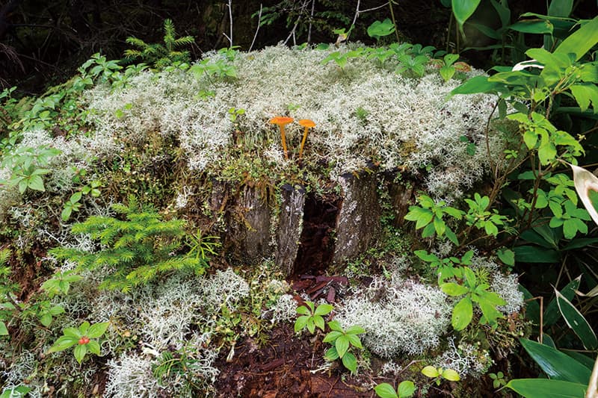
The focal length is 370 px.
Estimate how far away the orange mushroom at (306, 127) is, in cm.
46.3
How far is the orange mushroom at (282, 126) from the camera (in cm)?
46.7
